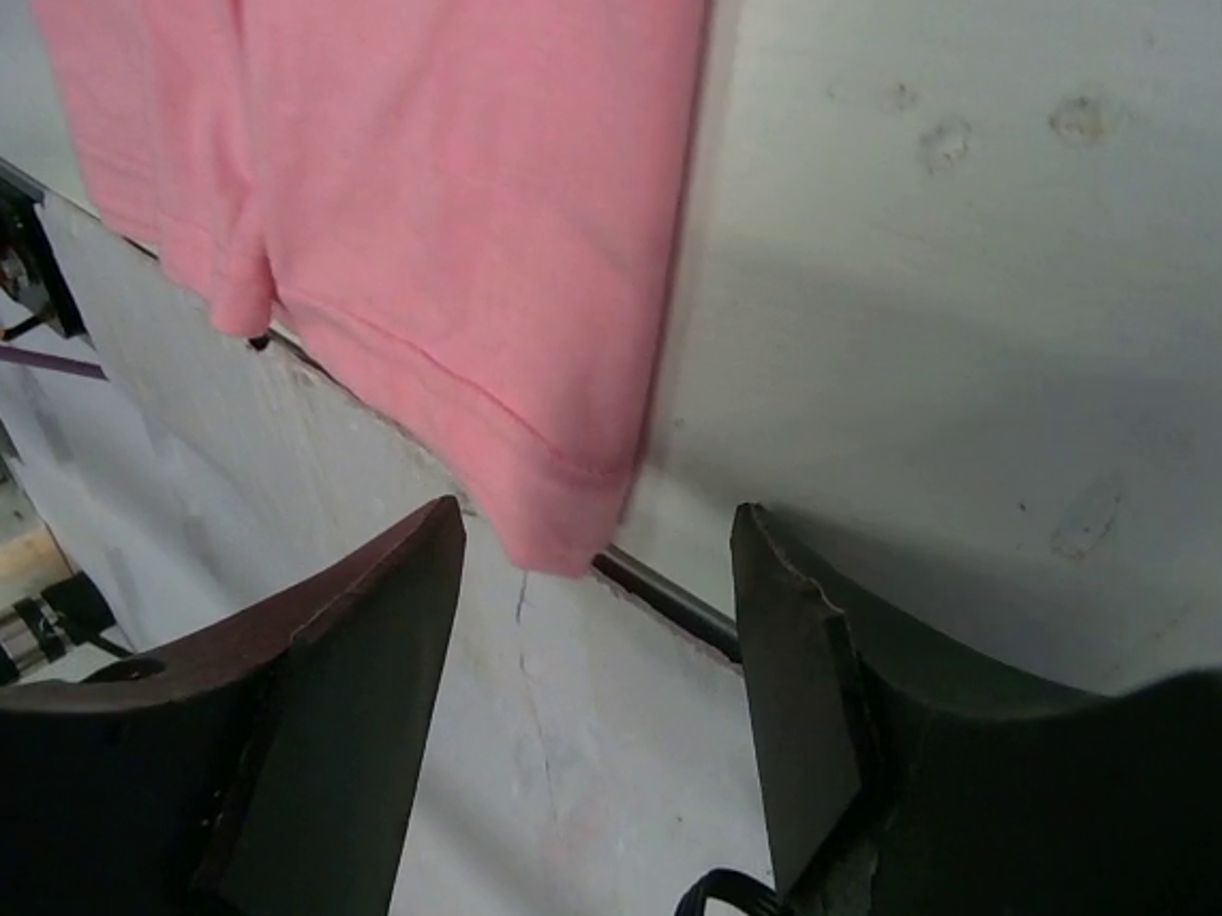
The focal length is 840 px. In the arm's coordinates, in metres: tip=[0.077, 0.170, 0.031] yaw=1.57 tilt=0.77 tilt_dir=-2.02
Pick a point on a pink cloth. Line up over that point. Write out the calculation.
Pink cloth: pixel (390, 123)
Going straight down, the gripper lands at: (659, 475)
Gap right in the picture ≈ -0.059 m
Gap up in the picture ≈ 0.058 m
Picture right, in the arm's axes = (cos(yaw), sin(yaw)) = (cos(1.57), sin(1.57)) = (0.001, 1.000)
Picture up, in the arm's axes = (-sin(yaw), cos(yaw)) = (-1.000, 0.001)
Move = gap right × picture right + gap up × picture up = -0.059 × (0.001, 1.000) + 0.058 × (-1.000, 0.001) = (-0.058, -0.059) m
Target = tip + move = (0.077, 0.170) + (-0.058, -0.059) = (0.019, 0.111) m
Distance to move = √((-0.058)² + (-0.059)²) = 0.083 m
Lined up already (within 0.02 m)? 0.083 ≥ 0.02, so no
